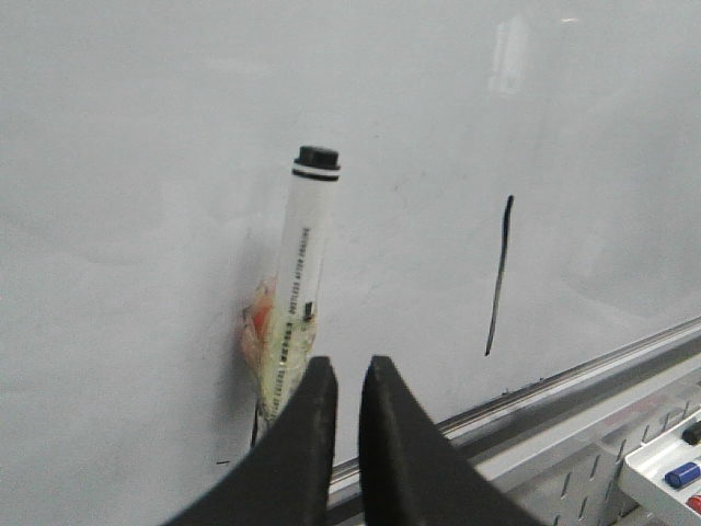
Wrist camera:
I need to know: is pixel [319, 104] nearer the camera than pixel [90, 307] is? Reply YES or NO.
NO
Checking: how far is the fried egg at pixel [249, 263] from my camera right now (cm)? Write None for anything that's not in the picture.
None
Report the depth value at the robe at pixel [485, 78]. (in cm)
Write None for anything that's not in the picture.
None
